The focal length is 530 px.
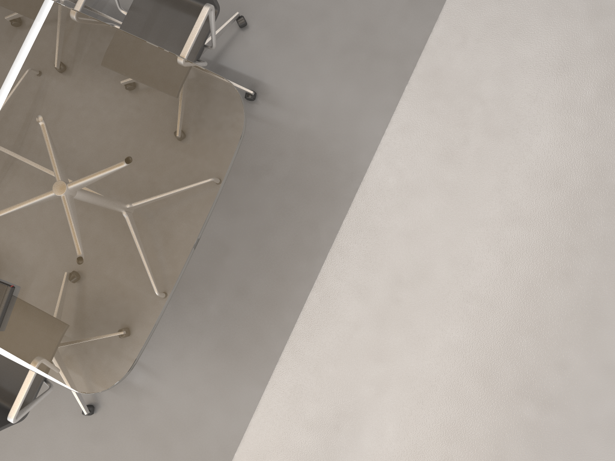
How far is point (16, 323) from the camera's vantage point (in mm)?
2062

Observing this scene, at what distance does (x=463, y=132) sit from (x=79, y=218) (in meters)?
1.79

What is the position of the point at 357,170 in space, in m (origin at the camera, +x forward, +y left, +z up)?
(2.66, -0.25, 0.30)

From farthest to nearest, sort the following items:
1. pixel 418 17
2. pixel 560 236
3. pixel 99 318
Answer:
pixel 418 17 → pixel 560 236 → pixel 99 318

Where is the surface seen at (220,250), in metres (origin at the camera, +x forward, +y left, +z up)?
(2.72, 0.45, -0.10)

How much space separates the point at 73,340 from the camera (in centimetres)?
202

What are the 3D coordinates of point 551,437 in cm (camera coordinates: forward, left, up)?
(240, -110, -93)

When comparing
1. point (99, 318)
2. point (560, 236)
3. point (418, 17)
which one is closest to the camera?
point (99, 318)

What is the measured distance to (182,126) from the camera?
2048 millimetres

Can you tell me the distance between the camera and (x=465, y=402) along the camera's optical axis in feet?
8.10

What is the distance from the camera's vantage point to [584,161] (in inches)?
98.7

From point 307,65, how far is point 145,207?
1.22 metres

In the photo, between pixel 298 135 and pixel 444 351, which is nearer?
pixel 444 351

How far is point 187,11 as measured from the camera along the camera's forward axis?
2.43 meters

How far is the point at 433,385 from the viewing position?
8.19ft

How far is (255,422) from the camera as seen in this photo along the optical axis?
2602mm

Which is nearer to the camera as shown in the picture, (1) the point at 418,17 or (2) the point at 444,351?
(2) the point at 444,351

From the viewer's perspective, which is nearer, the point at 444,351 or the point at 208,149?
the point at 208,149

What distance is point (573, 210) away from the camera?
2.49 meters

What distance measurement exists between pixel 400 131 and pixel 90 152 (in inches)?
56.9

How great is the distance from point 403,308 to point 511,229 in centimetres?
64

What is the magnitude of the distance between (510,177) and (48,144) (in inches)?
80.8

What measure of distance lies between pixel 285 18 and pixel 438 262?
1.49 m
